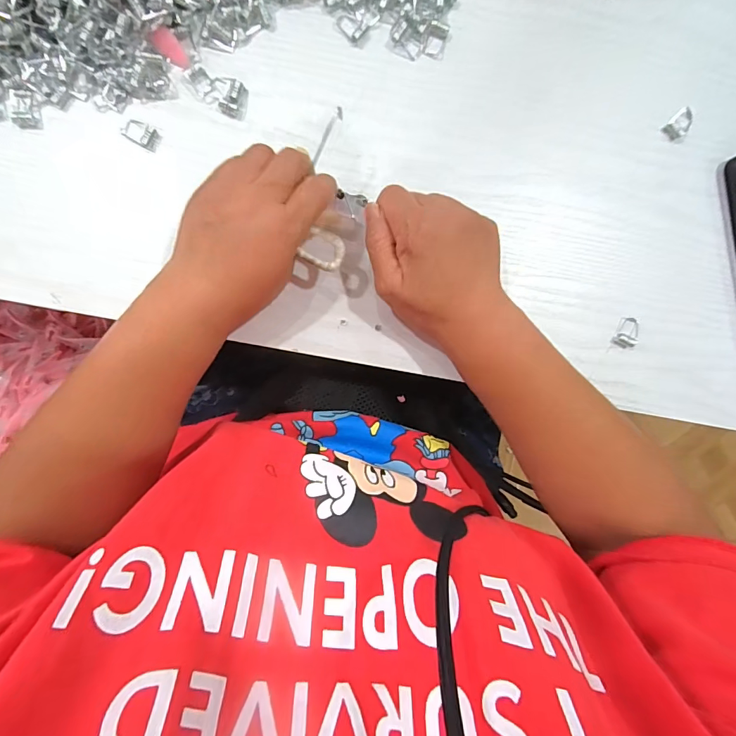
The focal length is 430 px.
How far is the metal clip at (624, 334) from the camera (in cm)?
33.5
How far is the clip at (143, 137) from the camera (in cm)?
30.0
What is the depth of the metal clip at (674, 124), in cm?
33.7
